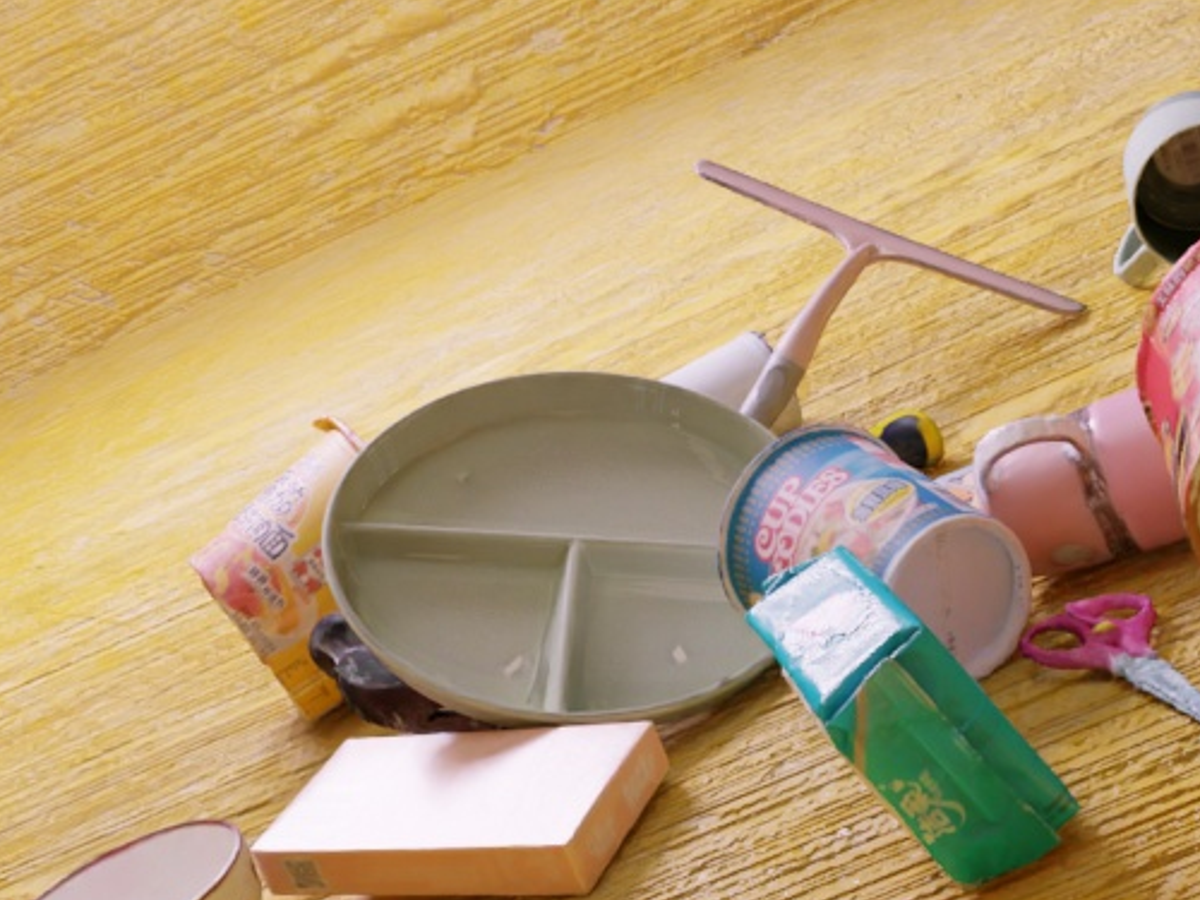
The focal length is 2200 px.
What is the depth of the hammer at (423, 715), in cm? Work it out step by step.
Edges: (314, 668), (938, 448)
Actual size across the line of sight ≈ 31.8 cm
Apparent size = √((938 - 314)² + (668 - 448)²) = 662 px
Depth = focal length · actual size / apparent size = 2200 · 31.8 / 662 = 105.7 cm
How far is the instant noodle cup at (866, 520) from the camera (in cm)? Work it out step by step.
Edges: (728, 501), (1031, 591)
Actual size across the line of sight ≈ 12.8 cm
Apparent size = √((1031 - 728)² + (591 - 501)²) = 316 px
Depth = focal length · actual size / apparent size = 2200 · 12.8 / 316 = 89.1 cm
